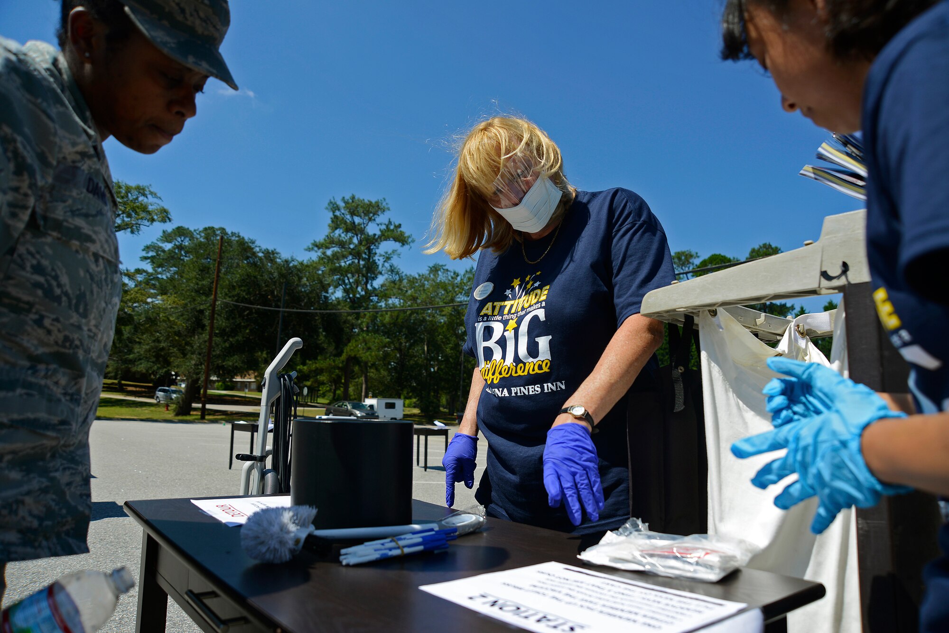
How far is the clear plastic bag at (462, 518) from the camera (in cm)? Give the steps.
Opposite edges: (439, 525), (484, 510)
Real size across the line of sight ≈ 10.8 cm
Size in the image = √((484 - 439)² + (525 - 510)²) = 47 px
Focal length ≈ 560 px
Distance from the camera = focal length · real size / size in the image = 560 · 10.8 / 47 = 128.7 cm
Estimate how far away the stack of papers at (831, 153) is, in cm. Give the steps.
Opposite edges: (799, 172), (867, 172)
Real size across the line of sight ≈ 17.2 cm
Size in the image = 867 - 799 = 68 px
Distance from the camera = focal length · real size / size in the image = 560 · 17.2 / 68 = 141.6 cm
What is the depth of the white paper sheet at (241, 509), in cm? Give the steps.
Opposite edges: (191, 502), (290, 498)
Real size across the line of sight ≈ 26.0 cm
Size in the image = √((290 - 191)² + (502 - 498)²) = 99 px
Distance from the camera = focal length · real size / size in the image = 560 · 26.0 / 99 = 147.1 cm
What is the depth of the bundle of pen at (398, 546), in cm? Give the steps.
Opposite edges: (340, 556), (456, 536)
Real size across the line of sight ≈ 21.1 cm
Size in the image = √((456 - 340)² + (556 - 536)²) = 118 px
Distance from the camera = focal length · real size / size in the image = 560 · 21.1 / 118 = 100.1 cm
